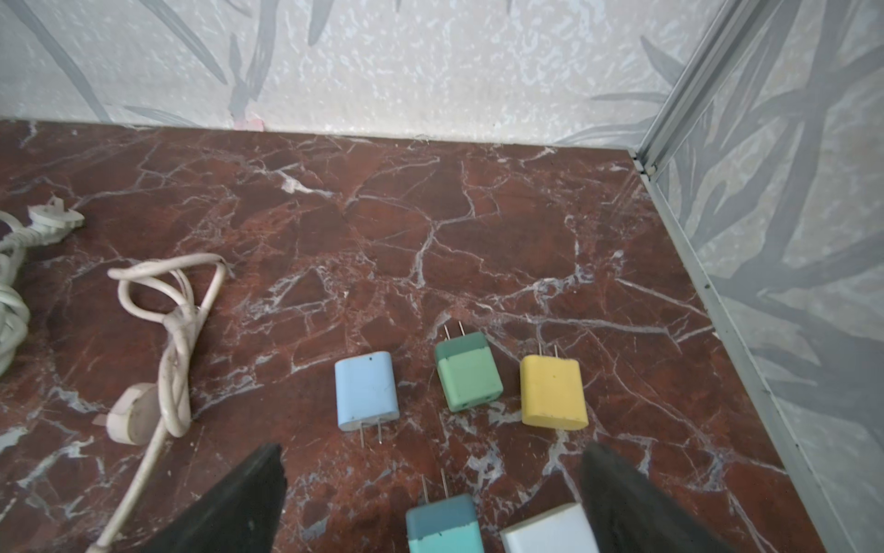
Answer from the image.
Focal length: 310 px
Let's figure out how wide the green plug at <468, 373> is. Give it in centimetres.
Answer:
4.3
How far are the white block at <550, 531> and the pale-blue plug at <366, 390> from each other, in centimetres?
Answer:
13.7
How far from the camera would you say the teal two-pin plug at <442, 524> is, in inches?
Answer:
7.1
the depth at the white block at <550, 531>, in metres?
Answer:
0.179
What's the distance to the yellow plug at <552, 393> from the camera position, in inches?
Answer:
8.8
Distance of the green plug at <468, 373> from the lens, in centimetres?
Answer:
23.0
